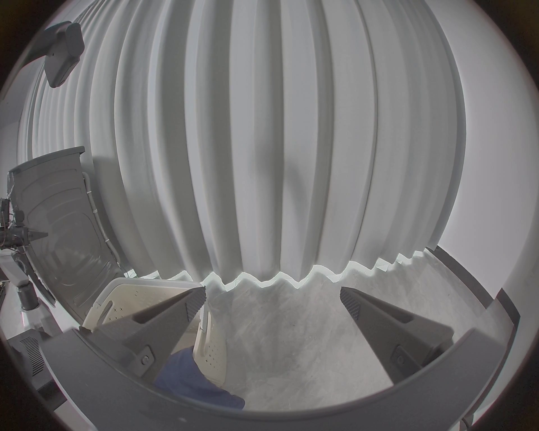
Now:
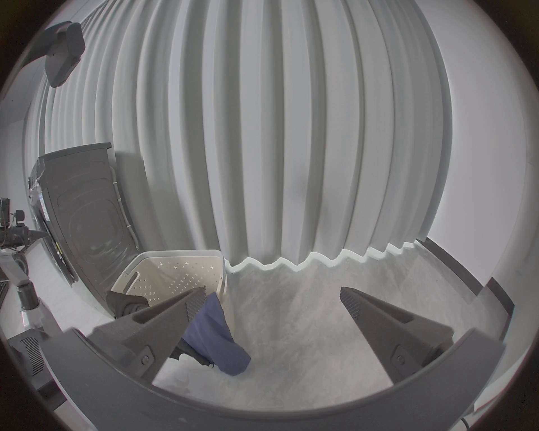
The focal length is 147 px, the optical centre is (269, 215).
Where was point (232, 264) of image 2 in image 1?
[224, 282]
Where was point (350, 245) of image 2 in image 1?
[357, 257]
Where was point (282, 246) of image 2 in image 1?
[281, 260]
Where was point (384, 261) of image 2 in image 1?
[394, 274]
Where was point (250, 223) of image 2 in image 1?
[244, 237]
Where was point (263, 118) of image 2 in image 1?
[257, 108]
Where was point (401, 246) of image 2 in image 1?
[411, 255]
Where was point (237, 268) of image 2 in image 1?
[230, 286]
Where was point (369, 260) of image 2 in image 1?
[378, 273]
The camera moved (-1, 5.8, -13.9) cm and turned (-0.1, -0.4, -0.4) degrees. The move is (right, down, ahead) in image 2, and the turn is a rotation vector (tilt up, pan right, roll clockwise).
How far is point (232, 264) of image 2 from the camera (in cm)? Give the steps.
Match in image 1: (224, 282)
Lens distortion: too large to triangulate
Depth by eye ≈ 87.9 cm
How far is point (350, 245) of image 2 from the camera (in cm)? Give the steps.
Match in image 1: (357, 257)
Lens distortion: too large to triangulate
Depth by eye ≈ 93.1 cm
